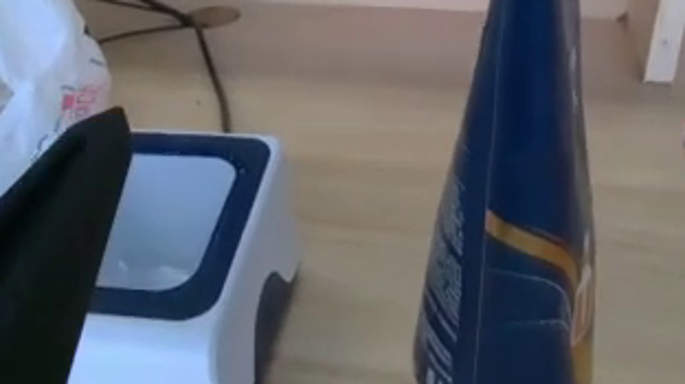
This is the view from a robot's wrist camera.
If I'm looking through this camera, how far away is point x=567, y=317 (cm)? No need to be exact. Return JSON.
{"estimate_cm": 18}

What is the depth value of the blue tube at x=514, y=202 (cm)? No need to be exact. Return JSON.
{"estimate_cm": 16}

Between point x=218, y=121 and point x=655, y=139, which is further from where the shot was taken? Return JSON.
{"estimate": "point x=218, y=121"}

Let me check the distance from point x=655, y=139 to the blue tube at x=514, y=202. Answer in cm. No need to be exact. Return JSON.
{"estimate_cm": 28}

Estimate the camera's range to point x=334, y=163. Answer in cm. No need to be exact. Return JSON.
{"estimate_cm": 40}

Which is nearest the camera out of point x=181, y=380 and point x=361, y=376? Return JSON.
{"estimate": "point x=181, y=380"}

